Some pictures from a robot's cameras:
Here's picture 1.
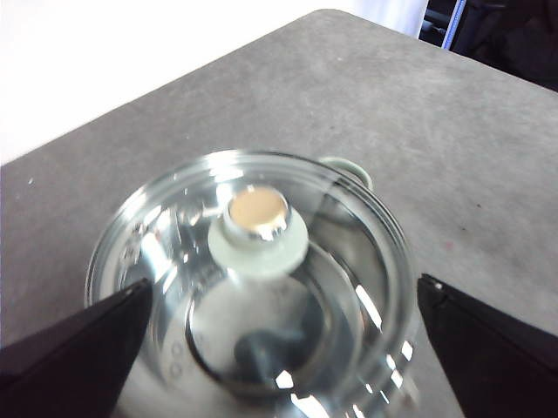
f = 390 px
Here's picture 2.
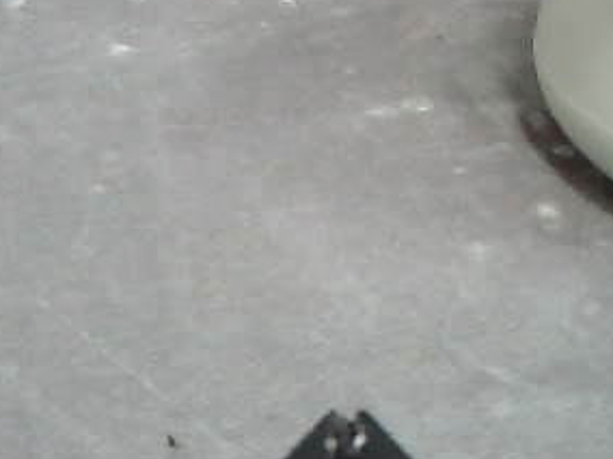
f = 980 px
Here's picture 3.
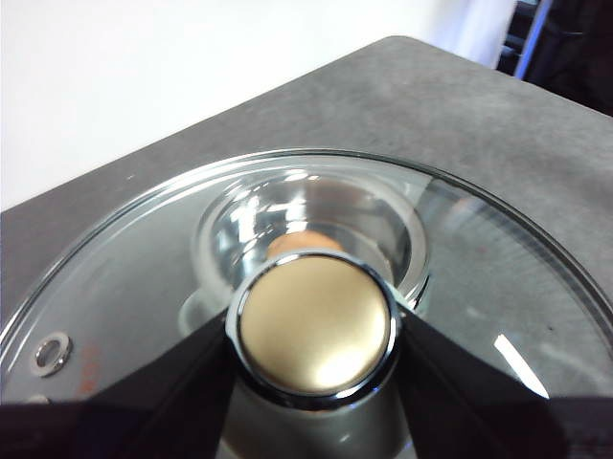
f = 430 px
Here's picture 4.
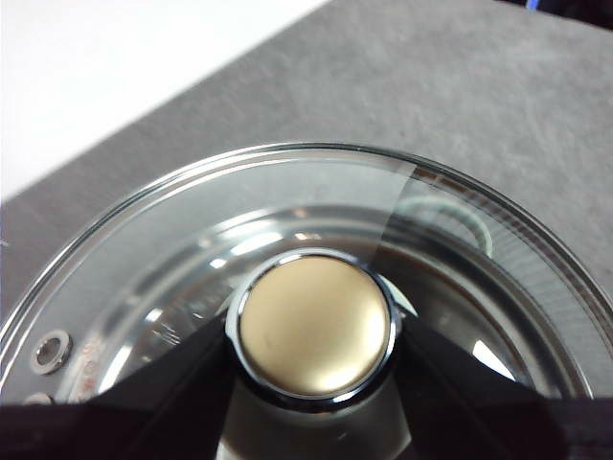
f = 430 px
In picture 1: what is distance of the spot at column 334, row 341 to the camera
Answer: about 359 mm
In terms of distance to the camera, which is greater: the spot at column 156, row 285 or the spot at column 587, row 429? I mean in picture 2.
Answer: the spot at column 156, row 285
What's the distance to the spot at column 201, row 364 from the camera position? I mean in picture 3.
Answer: about 94 mm
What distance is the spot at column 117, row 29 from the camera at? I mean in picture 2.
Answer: about 499 mm
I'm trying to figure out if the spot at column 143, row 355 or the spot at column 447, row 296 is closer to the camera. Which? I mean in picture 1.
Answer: the spot at column 447, row 296
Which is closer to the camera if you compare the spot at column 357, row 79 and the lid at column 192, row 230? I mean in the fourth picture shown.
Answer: the lid at column 192, row 230
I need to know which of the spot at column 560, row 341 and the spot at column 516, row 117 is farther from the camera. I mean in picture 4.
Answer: the spot at column 516, row 117
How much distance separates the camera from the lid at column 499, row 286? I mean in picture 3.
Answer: about 558 mm
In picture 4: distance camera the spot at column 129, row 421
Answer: about 66 mm
